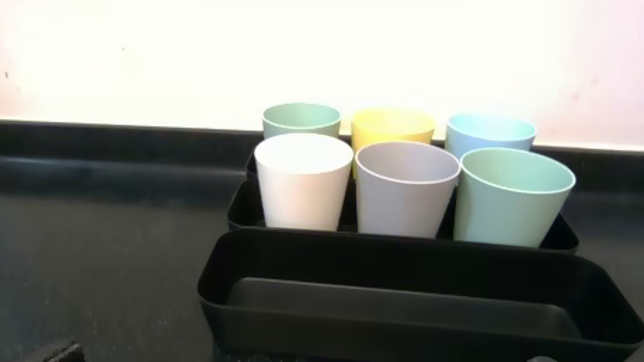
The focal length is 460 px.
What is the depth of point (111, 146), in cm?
53.9
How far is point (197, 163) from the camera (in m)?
0.53
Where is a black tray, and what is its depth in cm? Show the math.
Location: (414, 336)
Endpoints: (200, 281), (642, 325)
Span in pixels = sqrt((642 - 200)^2 + (325 - 281)^2) = 444 px
Physical span: about 25.9 cm
Distance from the camera = focal length * physical span / span in pixels = 460 * 25.9 / 444 = 26.8 cm
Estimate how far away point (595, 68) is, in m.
0.41
